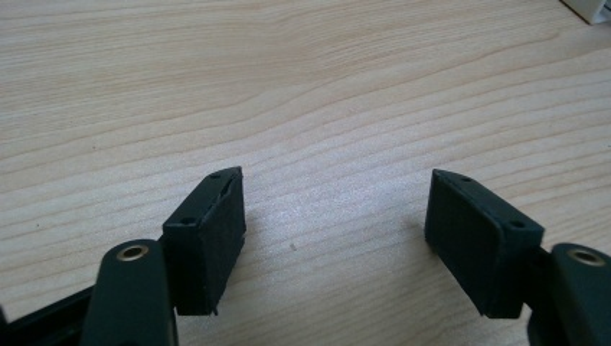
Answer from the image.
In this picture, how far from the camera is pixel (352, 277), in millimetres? 100 mm
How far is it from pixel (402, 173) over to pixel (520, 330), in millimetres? 59 mm
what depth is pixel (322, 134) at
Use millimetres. 128 mm
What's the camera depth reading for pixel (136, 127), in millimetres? 129 mm
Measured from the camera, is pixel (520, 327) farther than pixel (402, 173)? no
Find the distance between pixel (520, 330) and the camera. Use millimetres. 87 mm
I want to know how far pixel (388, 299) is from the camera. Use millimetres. 97 mm
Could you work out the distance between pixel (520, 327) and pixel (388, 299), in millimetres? 37 mm
